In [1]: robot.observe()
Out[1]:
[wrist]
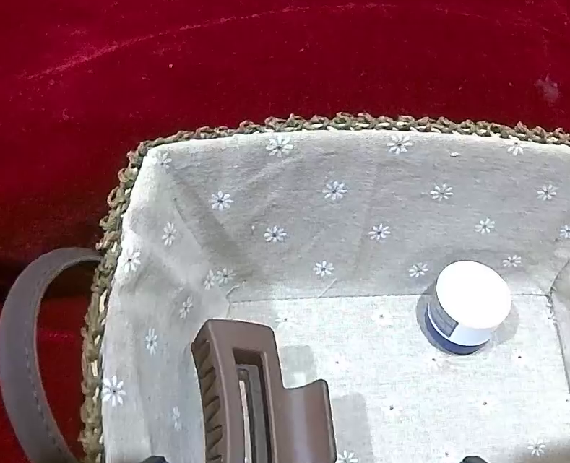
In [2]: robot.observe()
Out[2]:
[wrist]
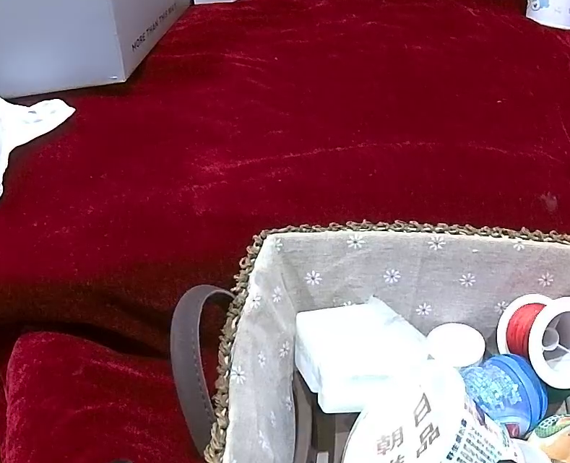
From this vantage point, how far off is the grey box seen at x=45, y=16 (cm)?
38.0 centimeters
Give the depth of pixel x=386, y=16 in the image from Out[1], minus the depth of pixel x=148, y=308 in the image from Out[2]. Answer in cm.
-9.1 centimeters
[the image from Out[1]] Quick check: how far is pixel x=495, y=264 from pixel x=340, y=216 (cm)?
9.0 centimeters
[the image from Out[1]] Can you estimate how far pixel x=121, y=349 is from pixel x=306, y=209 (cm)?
10.3 centimeters
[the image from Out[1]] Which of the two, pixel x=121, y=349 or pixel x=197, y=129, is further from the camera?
pixel x=197, y=129
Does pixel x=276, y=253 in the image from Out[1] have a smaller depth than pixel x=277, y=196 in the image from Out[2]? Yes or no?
yes
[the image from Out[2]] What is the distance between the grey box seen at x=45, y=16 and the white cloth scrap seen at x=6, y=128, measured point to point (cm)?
9.4 centimeters
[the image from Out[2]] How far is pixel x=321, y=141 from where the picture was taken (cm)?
37.7 centimeters
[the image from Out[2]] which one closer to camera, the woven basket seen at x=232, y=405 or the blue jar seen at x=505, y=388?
the woven basket
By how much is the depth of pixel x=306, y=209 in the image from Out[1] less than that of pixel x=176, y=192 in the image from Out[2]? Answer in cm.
11.6 centimeters
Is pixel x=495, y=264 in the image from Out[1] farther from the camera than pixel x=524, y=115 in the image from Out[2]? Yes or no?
no
